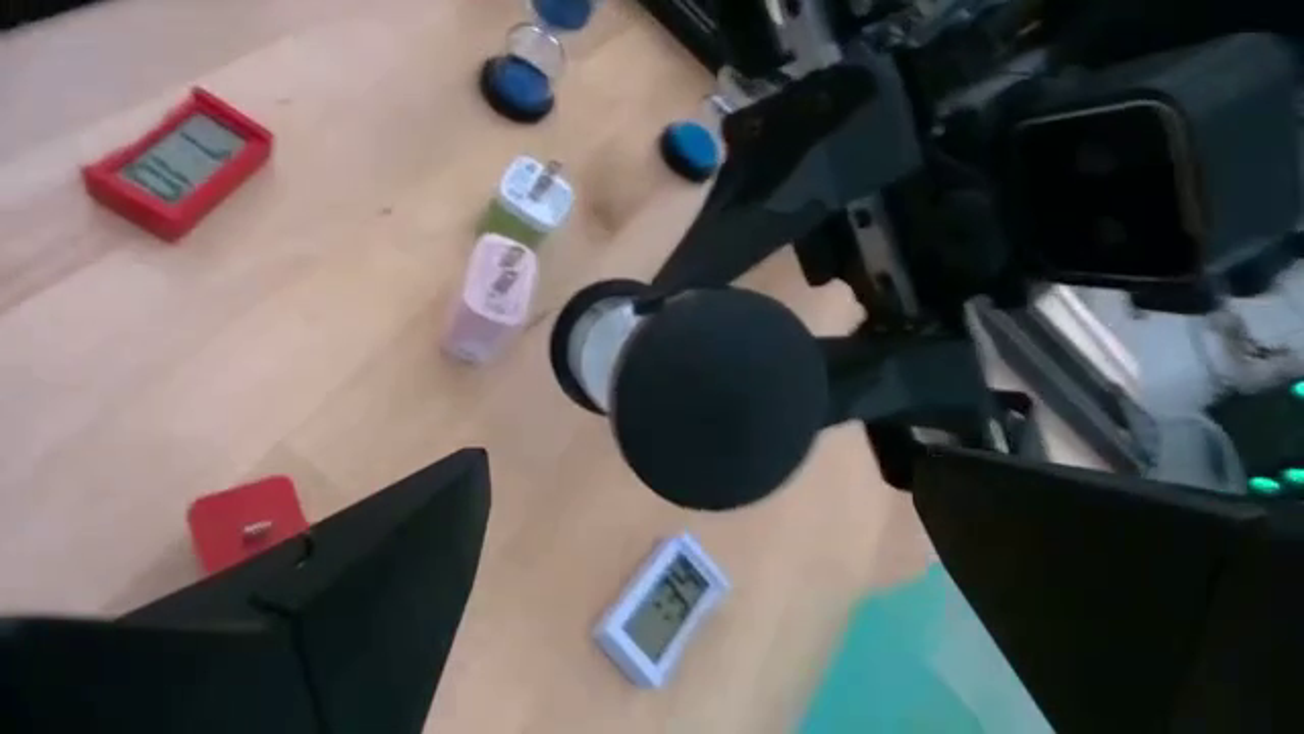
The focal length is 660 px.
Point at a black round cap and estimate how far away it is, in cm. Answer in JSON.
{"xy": [722, 380], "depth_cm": 13.5}
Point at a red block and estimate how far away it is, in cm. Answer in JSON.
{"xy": [247, 518], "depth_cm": 19.1}
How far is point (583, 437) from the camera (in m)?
0.33
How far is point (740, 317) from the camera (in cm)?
13.4
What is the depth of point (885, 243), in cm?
19.3
